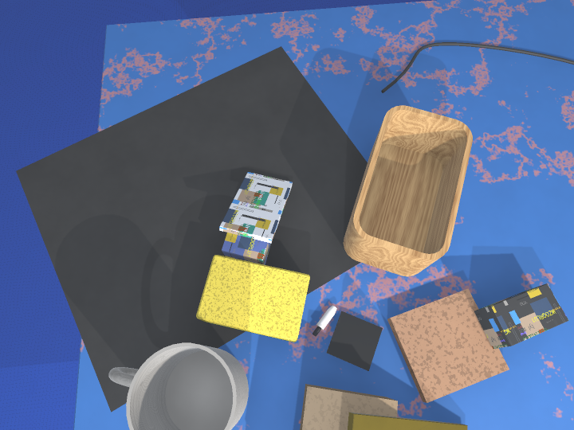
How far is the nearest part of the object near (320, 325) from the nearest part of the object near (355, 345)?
6mm.
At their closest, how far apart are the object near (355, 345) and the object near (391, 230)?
63mm.
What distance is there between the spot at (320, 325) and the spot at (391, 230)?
143mm.
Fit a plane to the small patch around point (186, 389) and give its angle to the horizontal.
0°.
